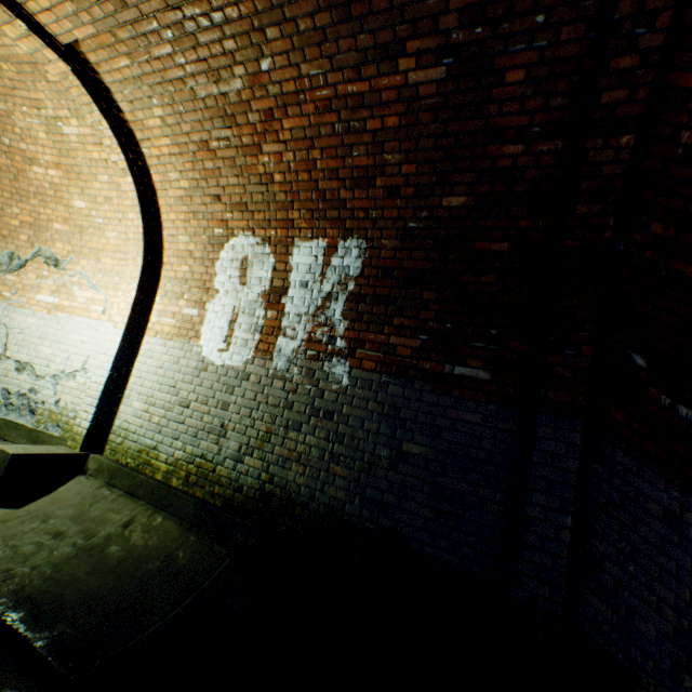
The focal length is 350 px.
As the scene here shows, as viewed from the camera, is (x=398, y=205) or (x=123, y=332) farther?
(x=123, y=332)

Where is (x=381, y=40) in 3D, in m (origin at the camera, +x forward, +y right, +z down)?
(2.64, 0.27, -2.33)

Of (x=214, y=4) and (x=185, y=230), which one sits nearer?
(x=214, y=4)

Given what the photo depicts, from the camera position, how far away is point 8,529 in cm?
317

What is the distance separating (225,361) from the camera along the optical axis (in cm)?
400

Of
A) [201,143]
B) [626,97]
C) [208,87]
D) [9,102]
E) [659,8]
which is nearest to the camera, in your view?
[659,8]

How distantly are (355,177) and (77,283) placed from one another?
4548mm

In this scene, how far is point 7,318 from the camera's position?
205 inches

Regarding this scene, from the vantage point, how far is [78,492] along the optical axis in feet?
12.5

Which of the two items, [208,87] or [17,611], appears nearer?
[17,611]

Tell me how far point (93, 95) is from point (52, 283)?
2866 millimetres

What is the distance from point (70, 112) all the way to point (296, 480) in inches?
204

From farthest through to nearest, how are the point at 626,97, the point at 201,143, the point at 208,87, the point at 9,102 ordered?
the point at 9,102
the point at 201,143
the point at 208,87
the point at 626,97

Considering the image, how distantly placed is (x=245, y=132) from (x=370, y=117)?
138 cm

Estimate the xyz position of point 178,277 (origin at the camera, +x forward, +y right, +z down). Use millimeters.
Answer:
(4566, -2205, -906)

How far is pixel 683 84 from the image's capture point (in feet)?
7.03

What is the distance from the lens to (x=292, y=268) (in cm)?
386

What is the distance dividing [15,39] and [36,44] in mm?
204

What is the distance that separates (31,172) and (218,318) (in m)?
3.78

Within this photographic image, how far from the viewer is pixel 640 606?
224cm

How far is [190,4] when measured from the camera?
2883 millimetres

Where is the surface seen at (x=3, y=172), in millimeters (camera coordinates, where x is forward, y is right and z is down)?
(5023, -4968, -2520)

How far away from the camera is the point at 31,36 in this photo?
328 cm
